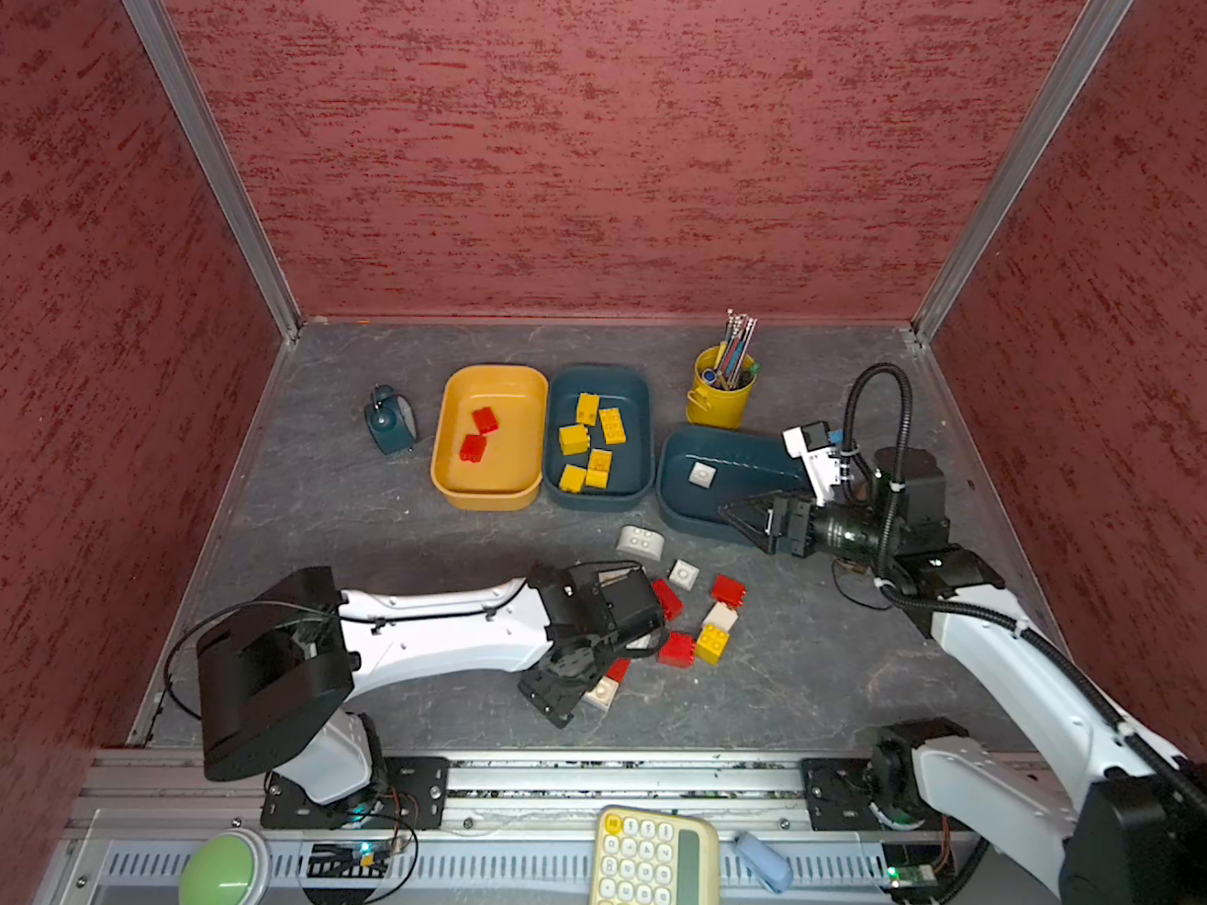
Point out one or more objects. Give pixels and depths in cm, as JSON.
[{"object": "yellow rectangular bin", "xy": [490, 436], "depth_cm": 107.9}, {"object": "pens in cup", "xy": [741, 329], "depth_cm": 101.0}, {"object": "small teal bottle", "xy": [392, 416], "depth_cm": 100.6}, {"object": "white lego", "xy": [721, 615], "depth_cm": 88.5}, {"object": "blue eraser", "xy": [761, 855], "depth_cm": 69.5}]
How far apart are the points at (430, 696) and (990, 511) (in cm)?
88.6
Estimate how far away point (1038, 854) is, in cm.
50.1
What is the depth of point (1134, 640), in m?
0.81
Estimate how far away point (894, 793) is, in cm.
67.5
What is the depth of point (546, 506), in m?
1.00
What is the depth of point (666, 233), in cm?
112.6
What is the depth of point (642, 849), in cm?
70.1
